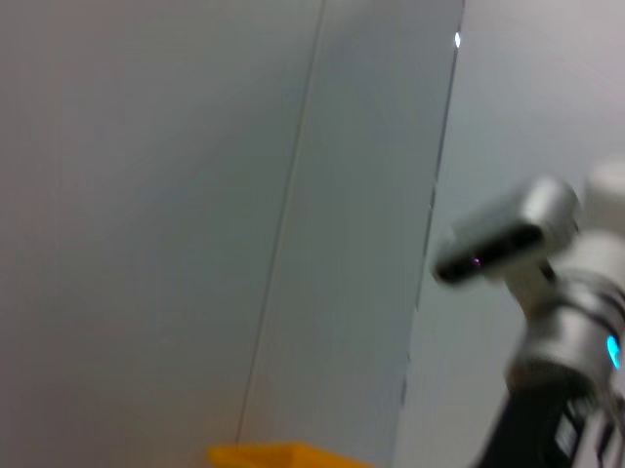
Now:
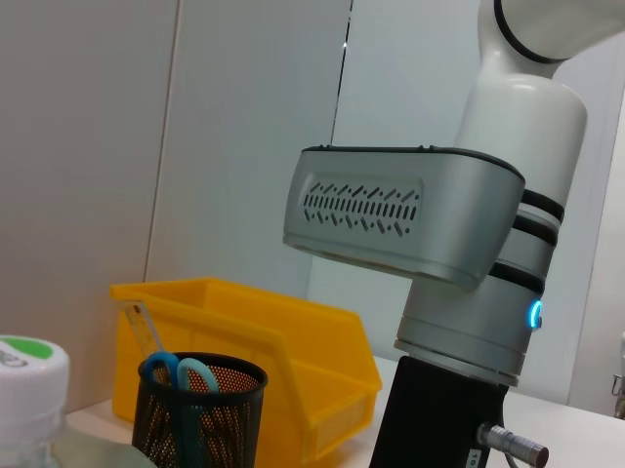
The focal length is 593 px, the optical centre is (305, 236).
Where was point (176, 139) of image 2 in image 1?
[274, 314]
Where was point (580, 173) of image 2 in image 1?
out of view
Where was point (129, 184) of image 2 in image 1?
[232, 355]
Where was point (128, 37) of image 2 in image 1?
[242, 231]
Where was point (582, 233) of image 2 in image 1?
out of view
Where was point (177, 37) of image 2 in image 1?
[281, 228]
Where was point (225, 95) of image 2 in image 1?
[318, 273]
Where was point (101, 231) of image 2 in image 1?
[204, 398]
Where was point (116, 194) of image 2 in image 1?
[220, 364]
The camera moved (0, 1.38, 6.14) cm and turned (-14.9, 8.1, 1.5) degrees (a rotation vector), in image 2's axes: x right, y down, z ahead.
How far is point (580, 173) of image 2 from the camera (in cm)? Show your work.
In image 1: out of view, so can't triangulate
Depth by eye ≈ 80.4 cm
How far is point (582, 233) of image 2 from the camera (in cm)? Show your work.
In image 1: out of view, so can't triangulate
Depth by eye ≈ 80.2 cm
